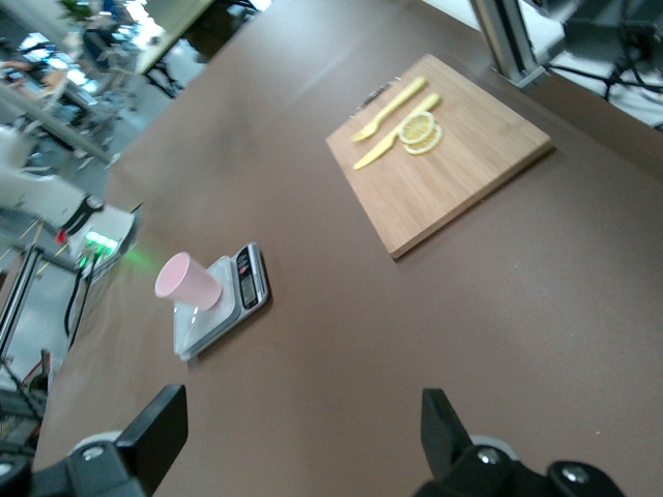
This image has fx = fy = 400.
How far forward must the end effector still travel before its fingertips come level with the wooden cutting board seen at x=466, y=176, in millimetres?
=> 368 mm
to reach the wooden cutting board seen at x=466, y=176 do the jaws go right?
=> Yes
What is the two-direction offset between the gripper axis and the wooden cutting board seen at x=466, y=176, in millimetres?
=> 186 mm right, then 113 mm up
